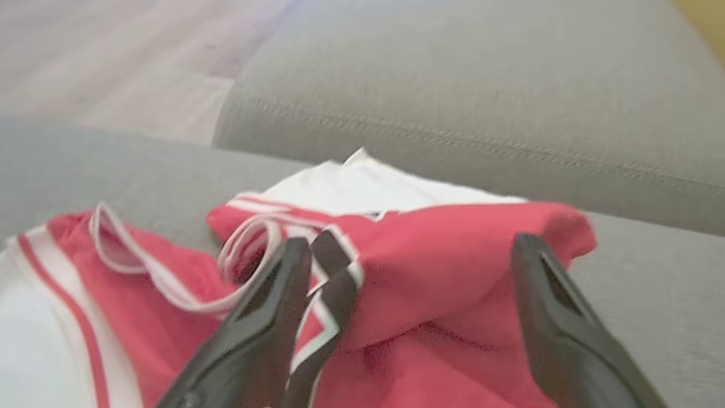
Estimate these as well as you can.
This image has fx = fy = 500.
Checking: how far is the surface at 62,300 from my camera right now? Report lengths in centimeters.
The surface at 62,300 appears at a camera distance of 21.0cm.
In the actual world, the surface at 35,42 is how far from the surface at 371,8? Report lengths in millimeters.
The segment joining the surface at 35,42 and the surface at 371,8 has a length of 1102mm.
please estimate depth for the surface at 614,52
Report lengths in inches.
Seen from the camera, the surface at 614,52 lies at a depth of 20.8in.
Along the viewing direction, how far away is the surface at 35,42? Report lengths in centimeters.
Along the camera's viewing axis, the surface at 35,42 is 129.2cm out.
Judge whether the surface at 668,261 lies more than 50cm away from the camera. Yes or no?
no
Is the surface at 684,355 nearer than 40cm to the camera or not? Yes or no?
yes
